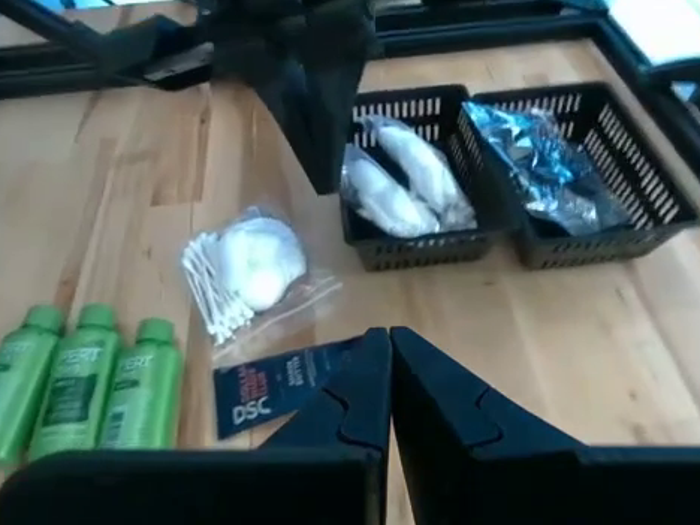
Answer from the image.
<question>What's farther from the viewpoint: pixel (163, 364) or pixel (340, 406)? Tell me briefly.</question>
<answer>Pixel (163, 364) is more distant.</answer>
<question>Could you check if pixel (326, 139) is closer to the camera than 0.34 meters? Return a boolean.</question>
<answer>True</answer>
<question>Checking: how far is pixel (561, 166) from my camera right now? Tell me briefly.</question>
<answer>About 0.343 meters.</answer>
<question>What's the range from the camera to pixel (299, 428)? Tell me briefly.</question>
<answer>0.062 meters, roughly.</answer>
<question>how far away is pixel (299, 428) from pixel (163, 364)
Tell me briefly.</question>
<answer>About 0.260 meters, straight-line.</answer>
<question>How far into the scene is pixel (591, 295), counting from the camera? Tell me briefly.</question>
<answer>Pixel (591, 295) sits about 0.334 meters away.</answer>
